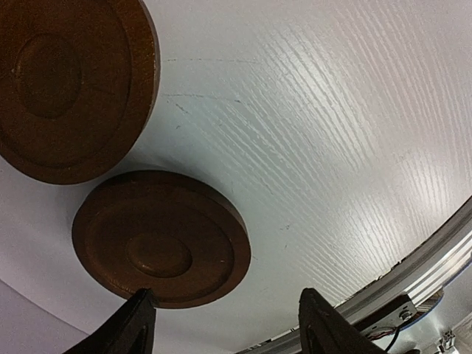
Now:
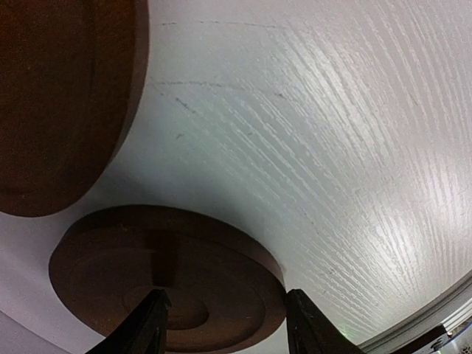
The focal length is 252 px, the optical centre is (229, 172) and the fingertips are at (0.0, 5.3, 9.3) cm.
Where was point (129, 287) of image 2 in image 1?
[133, 235]
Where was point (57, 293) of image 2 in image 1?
[75, 245]
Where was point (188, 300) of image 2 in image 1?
[176, 247]
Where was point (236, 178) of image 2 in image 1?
[213, 153]
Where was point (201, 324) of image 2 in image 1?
[187, 270]
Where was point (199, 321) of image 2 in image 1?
[185, 268]
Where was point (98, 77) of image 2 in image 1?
[132, 91]
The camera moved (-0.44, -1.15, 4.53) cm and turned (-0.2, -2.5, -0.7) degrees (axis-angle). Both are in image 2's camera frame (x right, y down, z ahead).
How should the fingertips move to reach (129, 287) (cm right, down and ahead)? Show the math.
Match in image 1: (133, 235)
Lens distortion: too large to triangulate
Estimated depth: about 8.8 cm
Right of the camera: about -4.0 cm
Down from the camera: about 4.6 cm
Offset = (right, down, depth) - fingertips = (-4.0, 4.6, 8.8) - (0.0, 5.3, 9.3) = (-4.0, -0.7, -0.5) cm
Would the fingertips close on that exact spot? maybe
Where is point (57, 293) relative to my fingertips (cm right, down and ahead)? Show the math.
Match in image 1: (75, 245)
Lens distortion: too large to triangulate
Estimated depth: about 9.2 cm
Right of the camera: about -8.3 cm
Down from the camera: about 5.8 cm
Offset = (right, down, depth) - fingertips = (-8.3, 5.8, 9.2) - (0.0, 5.3, 9.3) = (-8.3, 0.5, -0.1) cm
Would the fingertips close on that exact spot? no
